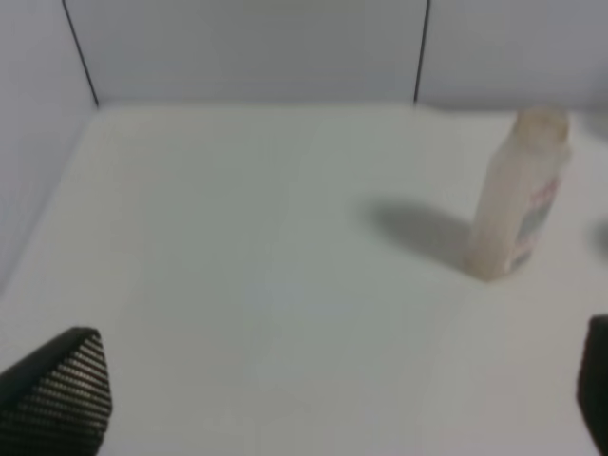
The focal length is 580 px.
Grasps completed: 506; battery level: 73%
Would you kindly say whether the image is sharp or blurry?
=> Rather blurry
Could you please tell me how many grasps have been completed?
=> 506 grasps have been completed.
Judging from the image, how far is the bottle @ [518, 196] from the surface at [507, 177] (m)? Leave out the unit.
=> 0.018
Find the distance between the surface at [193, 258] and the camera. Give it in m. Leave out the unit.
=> 0.554
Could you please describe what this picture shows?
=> A pale bottle stands on a mostly empty white surface with light grey panels behind it, and dark gripper fingers, one of them ribbed, show at the lower left and right edges.
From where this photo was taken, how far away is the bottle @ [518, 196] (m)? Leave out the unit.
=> 0.447
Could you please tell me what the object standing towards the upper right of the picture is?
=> A pale plastic bottle
